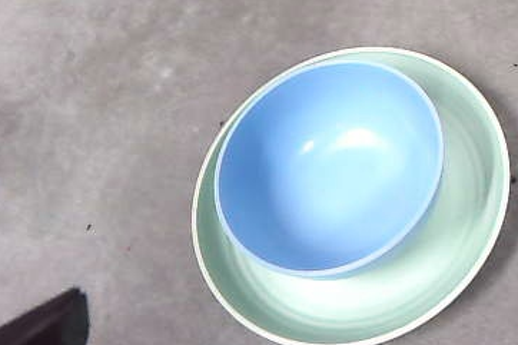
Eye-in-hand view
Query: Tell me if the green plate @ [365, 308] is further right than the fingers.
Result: Yes
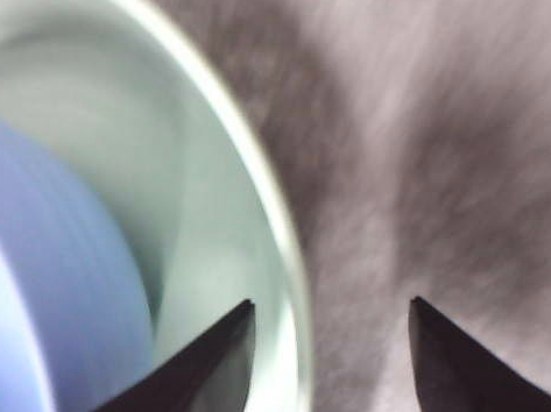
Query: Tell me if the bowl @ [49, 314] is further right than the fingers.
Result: No
